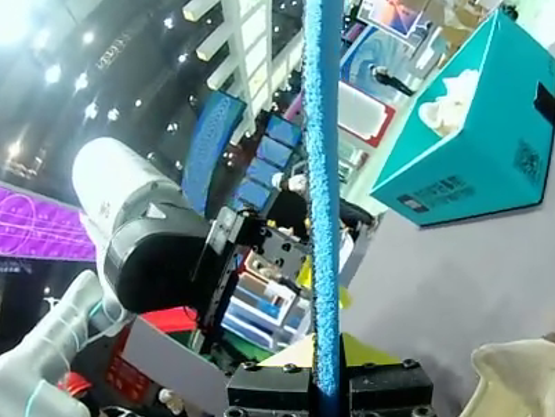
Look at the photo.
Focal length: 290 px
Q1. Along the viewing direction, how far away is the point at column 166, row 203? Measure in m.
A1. 0.266 m

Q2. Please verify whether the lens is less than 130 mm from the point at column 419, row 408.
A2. yes

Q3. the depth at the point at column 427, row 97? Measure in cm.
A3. 60.1 cm

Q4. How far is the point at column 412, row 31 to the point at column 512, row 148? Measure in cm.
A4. 792.7 cm

